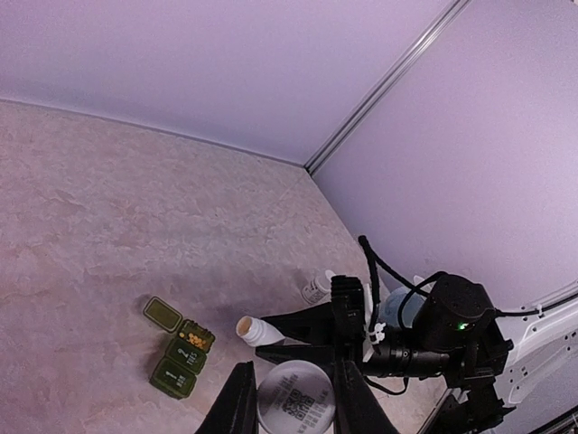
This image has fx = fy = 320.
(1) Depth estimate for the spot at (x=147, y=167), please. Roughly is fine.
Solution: Its depth is about 19 in.
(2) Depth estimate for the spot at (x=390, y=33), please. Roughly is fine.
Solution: Its depth is about 28 in.
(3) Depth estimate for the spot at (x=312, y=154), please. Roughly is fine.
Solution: Its depth is about 38 in.
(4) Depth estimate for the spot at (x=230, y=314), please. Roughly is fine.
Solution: Its depth is about 16 in.
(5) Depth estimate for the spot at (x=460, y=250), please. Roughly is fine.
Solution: Its depth is about 28 in.
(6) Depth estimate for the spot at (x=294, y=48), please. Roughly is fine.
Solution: Its depth is about 25 in.
